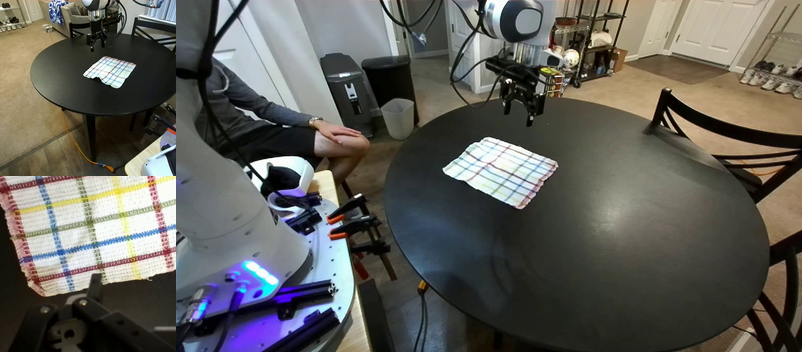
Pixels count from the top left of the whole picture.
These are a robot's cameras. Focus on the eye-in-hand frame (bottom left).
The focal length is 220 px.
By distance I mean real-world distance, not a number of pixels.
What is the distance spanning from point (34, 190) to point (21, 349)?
0.209m

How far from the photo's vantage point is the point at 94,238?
0.879 feet

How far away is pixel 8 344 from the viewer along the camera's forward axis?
320 mm

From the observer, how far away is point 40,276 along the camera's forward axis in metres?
0.286

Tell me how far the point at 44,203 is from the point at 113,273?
11.8 centimetres

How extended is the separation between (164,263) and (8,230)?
0.197m

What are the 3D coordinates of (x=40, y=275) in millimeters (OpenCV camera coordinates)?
(-59, 15, 286)

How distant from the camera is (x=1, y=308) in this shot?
306mm

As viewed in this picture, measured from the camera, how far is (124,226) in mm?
260

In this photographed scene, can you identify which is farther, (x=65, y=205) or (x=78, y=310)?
(x=65, y=205)

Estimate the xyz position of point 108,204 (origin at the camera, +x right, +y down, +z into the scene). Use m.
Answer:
(0.024, -0.071, 0.255)

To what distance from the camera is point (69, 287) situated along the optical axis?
287mm

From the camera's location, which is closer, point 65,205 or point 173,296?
point 65,205

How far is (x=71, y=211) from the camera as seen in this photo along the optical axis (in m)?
0.261

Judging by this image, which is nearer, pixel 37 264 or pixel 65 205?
pixel 65 205

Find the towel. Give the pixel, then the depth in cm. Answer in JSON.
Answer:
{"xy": [120, 220], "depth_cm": 25.9}

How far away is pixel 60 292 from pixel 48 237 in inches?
2.84

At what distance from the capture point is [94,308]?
11.2 centimetres
